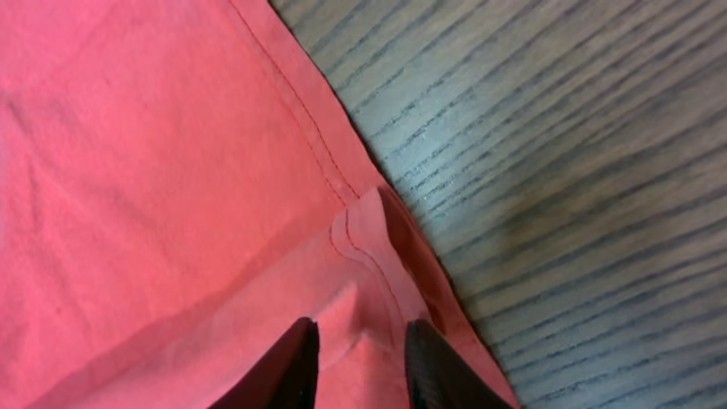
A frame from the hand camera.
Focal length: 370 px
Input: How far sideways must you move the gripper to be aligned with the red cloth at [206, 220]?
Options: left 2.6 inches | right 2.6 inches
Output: left 2.6 inches
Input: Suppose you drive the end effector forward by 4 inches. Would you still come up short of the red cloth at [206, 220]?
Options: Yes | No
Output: No
